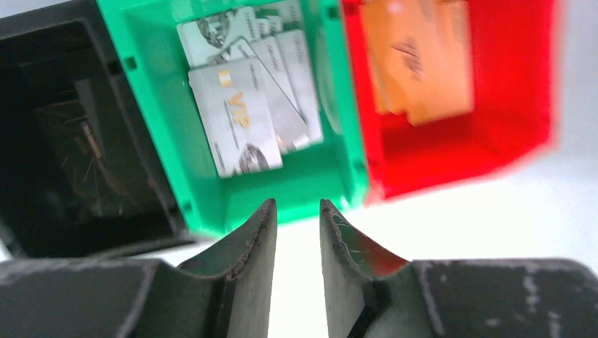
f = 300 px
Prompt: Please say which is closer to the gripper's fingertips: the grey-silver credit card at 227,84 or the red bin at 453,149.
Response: grey-silver credit card

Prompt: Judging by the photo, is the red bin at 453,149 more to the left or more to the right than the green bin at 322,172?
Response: right

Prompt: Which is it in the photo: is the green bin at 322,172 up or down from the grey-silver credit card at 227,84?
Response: down

